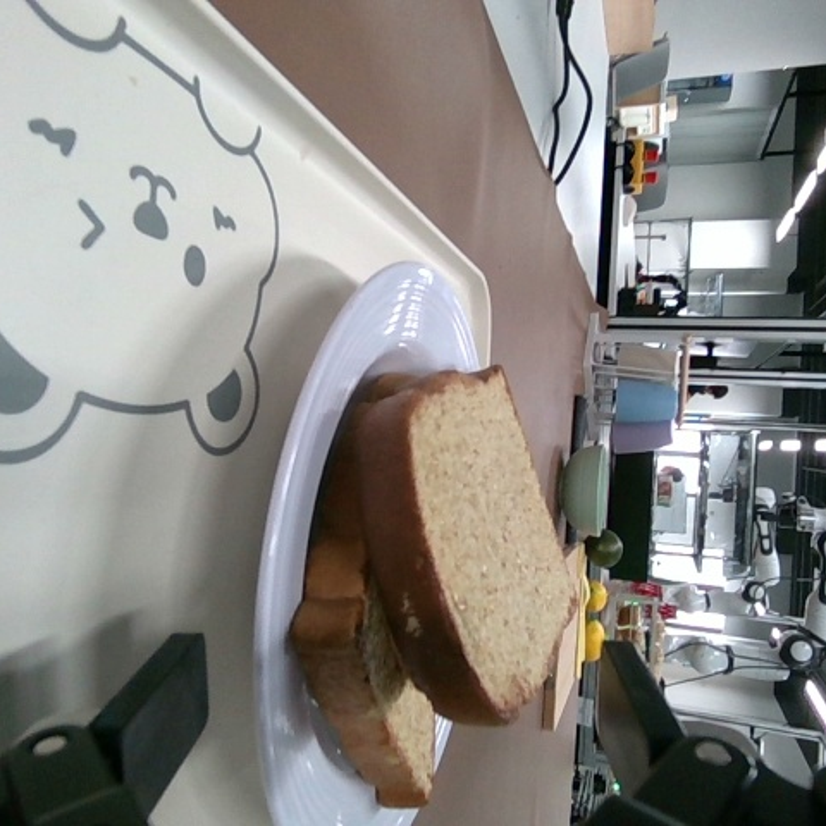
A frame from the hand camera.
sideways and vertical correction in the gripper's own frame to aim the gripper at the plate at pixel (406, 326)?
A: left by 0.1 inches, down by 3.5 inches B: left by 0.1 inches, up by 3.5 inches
B
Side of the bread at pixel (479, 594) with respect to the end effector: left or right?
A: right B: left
A
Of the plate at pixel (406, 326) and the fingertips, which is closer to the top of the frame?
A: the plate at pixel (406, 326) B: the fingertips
A
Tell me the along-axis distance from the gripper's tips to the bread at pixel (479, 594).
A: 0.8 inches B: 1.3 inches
B
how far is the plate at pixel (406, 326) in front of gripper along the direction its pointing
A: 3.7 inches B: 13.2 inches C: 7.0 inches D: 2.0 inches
A
